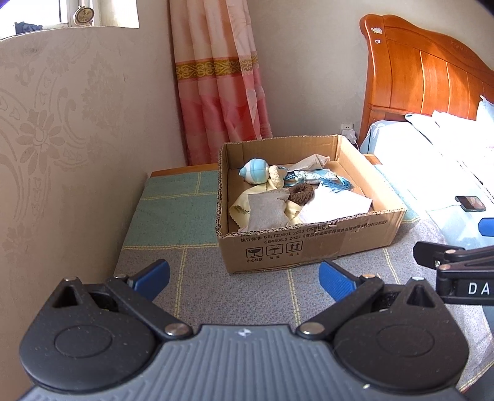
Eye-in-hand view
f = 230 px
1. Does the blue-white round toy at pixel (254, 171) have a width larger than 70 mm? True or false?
False.
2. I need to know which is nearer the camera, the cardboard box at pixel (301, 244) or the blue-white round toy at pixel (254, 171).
The cardboard box.
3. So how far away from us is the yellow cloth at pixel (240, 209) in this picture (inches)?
About 14.2 in.
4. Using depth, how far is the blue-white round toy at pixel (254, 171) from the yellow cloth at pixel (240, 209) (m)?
About 0.075 m.
